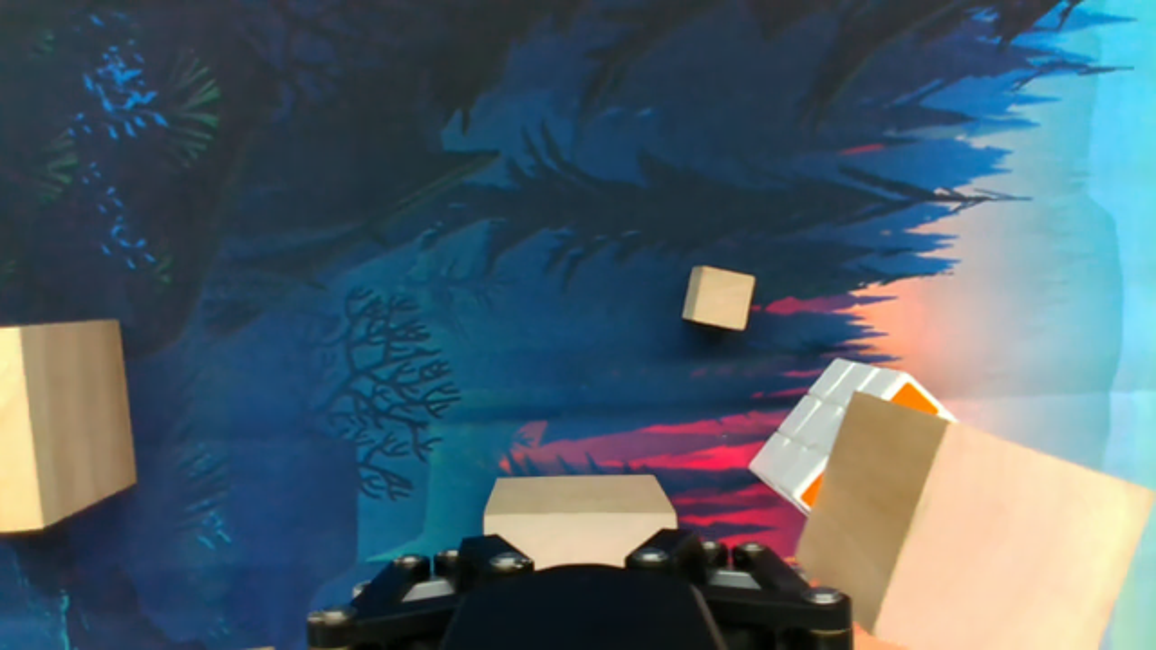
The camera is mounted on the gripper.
[request] Suppose the tiny cube at (719, 291) is centered in the frame; which way should the camera turn to center the block at (65, 432) instead, right or left?
[reply] left
[request] Dragging a cursor across the photo from the left edge to the right edge, which would it pass first, the tiny cube at (719, 291) or the block at (65, 432)?
[reply] the block
